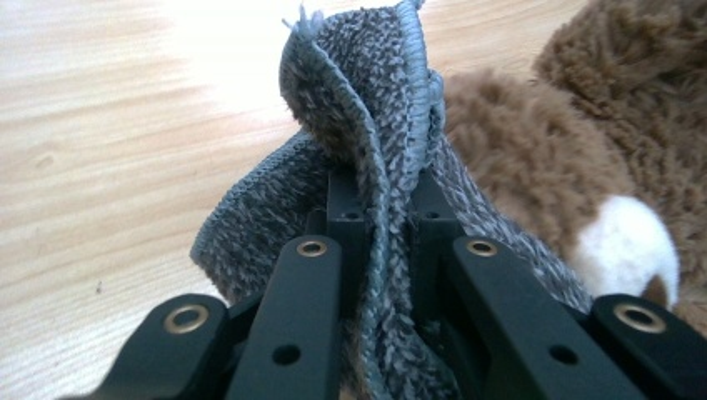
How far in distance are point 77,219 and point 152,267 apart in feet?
0.171

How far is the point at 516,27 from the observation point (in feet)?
1.217

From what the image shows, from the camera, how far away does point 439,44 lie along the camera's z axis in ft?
1.094

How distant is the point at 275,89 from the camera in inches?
10.56

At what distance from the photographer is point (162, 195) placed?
20.8 centimetres

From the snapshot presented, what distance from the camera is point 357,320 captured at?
84 millimetres

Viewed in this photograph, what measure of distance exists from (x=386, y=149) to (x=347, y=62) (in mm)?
31

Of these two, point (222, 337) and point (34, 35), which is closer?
point (222, 337)

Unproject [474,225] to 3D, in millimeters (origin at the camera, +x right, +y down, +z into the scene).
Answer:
(33, 7, 100)

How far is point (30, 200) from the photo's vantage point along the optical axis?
7.68 inches

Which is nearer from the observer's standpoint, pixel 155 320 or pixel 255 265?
pixel 155 320

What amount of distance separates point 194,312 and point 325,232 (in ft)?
0.122

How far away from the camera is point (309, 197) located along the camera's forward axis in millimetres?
122

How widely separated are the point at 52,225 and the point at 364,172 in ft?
0.618

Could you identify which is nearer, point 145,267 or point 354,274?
point 354,274

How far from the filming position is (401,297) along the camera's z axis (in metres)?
0.083

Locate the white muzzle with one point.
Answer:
(626, 250)

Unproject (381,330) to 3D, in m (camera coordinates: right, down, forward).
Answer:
(0.006, 0.029, 0.081)
